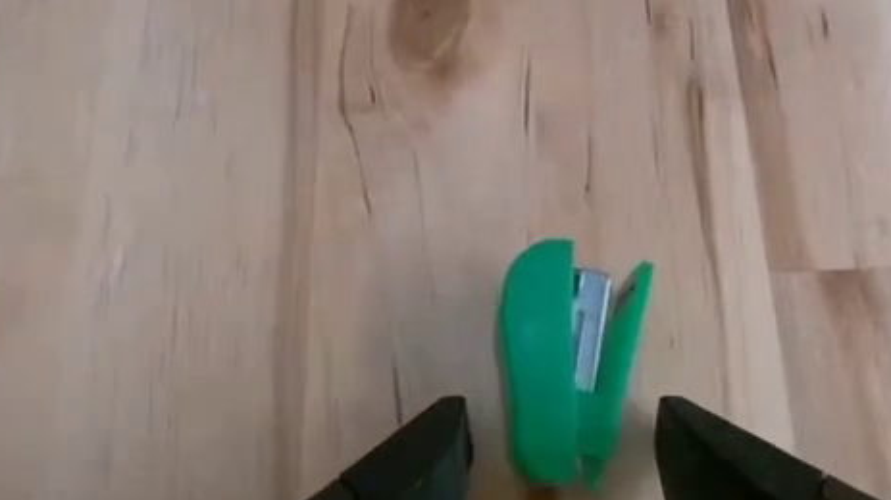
What's the offset between my fingertips and the small green stapler near (574, 360), per axis of my own frame? In m, please. Digits only. Count right and up and forward as positive.
Answer:
(0.000, 0.013, -0.003)
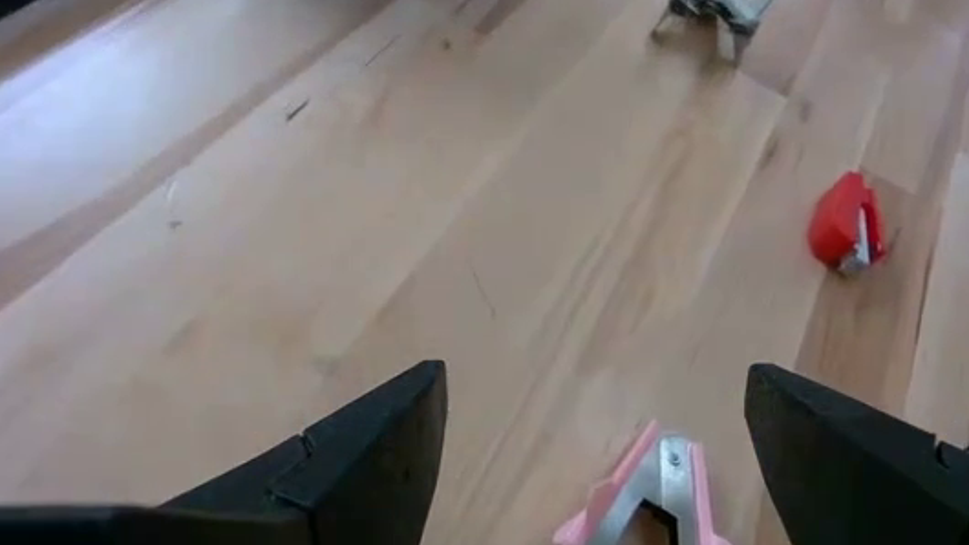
What's the offset between my fingertips and the pink staple remover near (682, 496), per axis of my own frame? In m, please. Digits only. Count right and up and forward as positive.
Answer:
(0.031, -0.059, 0.048)
